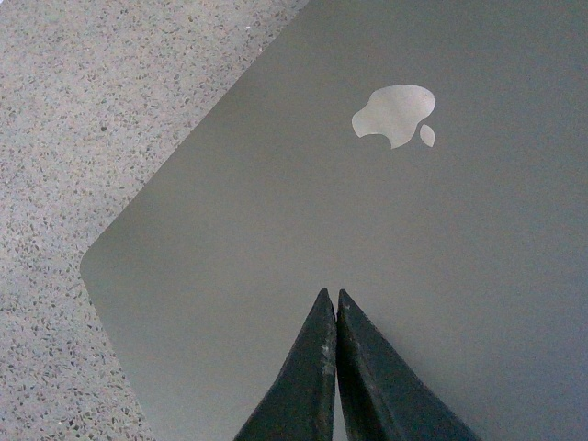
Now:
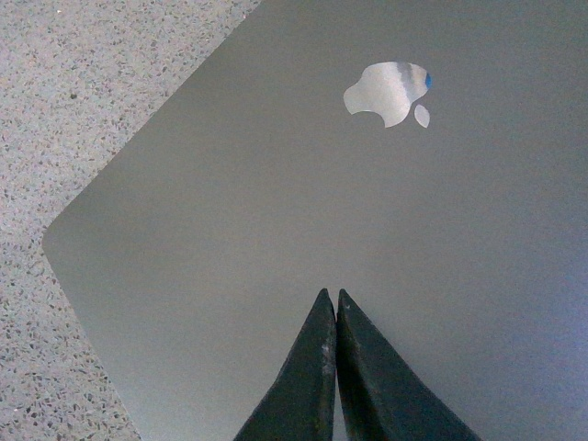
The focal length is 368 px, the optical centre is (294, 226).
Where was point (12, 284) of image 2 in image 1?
[53, 305]
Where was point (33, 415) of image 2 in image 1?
[75, 428]
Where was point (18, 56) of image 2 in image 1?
[53, 92]
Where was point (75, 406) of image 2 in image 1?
[113, 419]
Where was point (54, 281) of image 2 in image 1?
[91, 303]
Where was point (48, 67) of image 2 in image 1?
[80, 102]
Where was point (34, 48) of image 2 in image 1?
[67, 84]
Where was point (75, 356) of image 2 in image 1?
[112, 372]
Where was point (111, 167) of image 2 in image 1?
[142, 195]
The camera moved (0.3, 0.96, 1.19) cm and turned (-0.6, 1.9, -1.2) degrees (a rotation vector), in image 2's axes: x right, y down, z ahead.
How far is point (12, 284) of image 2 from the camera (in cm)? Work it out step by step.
Match in image 1: (53, 305)
Lens distortion: small
With the camera's turn undone = (53, 305) rotated by (0.6, -1.9, 1.2) degrees = (34, 297)
Parallax in x = 34 - 12 = 22 px
Pixels from centre = 34 - 294 = -260 px
Depth = (focal length · move right - pixels from centre · move ahead) / parallax = (368 · 0.3 - (-260) · 1.19) / 22 = (110.4 - (-309.4)) / 22 = 419.8 / 22 = 19.1 cm
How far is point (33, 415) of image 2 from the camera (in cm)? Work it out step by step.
Match in image 1: (75, 428)
Lens distortion: small
With the camera's turn undone = (75, 428) rotated by (0.6, -1.9, 1.2) degrees = (55, 422)
Parallax in x = 55 - 33 = 22 px
Pixels from centre = 55 - 294 = -239 px
Depth = (focal length · move right - pixels from centre · move ahead) / parallax = (368 · 0.3 - (-239) · 1.19) / 22 = (110.4 - (-284.41)) / 22 = 394.81 / 22 = 17.9 cm
